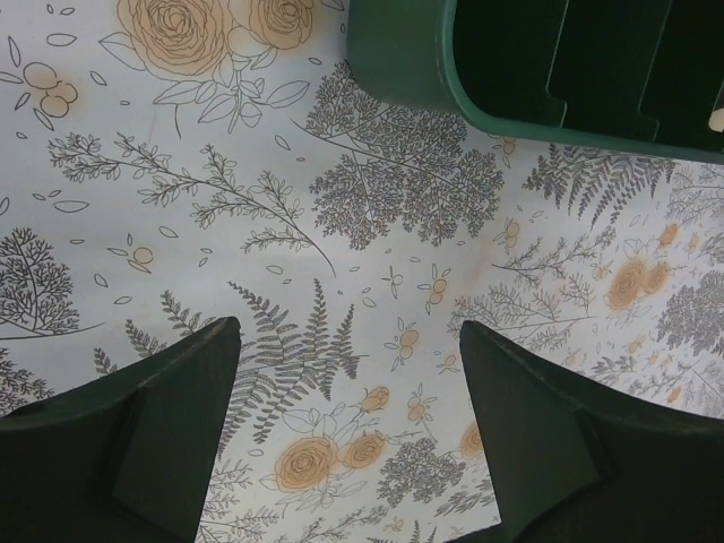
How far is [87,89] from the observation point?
157 mm

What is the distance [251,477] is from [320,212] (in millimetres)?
157

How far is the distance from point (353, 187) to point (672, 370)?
17.08 inches

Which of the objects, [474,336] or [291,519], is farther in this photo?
[291,519]

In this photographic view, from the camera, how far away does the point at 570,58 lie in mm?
216

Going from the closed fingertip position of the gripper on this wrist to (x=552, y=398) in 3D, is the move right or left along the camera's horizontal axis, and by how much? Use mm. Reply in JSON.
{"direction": "right", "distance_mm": 39}

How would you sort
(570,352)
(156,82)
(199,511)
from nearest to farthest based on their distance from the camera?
(199,511)
(156,82)
(570,352)

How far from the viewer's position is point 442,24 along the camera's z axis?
0.121m

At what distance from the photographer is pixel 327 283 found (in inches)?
9.07

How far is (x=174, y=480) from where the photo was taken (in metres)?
0.098

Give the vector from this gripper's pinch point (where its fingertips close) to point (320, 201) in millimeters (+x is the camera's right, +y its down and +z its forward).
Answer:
(-14, -53, 64)

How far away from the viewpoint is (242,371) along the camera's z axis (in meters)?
0.226

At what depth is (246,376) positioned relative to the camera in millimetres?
228

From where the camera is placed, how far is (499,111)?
0.599 ft

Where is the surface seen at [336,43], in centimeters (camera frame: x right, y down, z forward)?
(-0.7, -10.0, 19.1)

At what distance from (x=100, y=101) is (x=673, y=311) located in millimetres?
480

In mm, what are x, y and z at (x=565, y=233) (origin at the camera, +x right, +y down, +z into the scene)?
(145, -29, 303)

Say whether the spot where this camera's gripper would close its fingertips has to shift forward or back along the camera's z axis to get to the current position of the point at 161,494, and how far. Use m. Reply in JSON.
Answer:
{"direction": "back", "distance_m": 0.058}

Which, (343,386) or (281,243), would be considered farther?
(343,386)

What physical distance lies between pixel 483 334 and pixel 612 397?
0.151 ft

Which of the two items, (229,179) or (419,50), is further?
(229,179)

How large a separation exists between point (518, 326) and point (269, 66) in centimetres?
23.6

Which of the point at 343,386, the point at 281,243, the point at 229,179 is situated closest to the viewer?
the point at 229,179

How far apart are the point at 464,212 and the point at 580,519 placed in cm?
19.9

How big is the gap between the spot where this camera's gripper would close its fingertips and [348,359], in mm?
110

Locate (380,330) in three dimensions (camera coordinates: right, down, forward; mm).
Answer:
(16, 32, 258)

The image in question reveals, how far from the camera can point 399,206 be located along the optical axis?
234 millimetres
